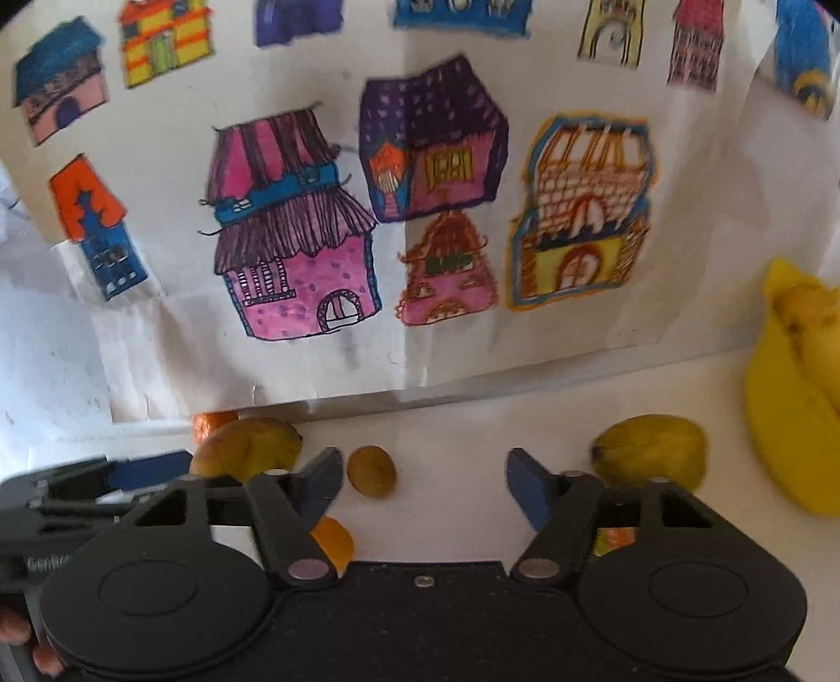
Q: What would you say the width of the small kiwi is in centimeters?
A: 3.2 centimetres
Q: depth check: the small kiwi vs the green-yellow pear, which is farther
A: the small kiwi
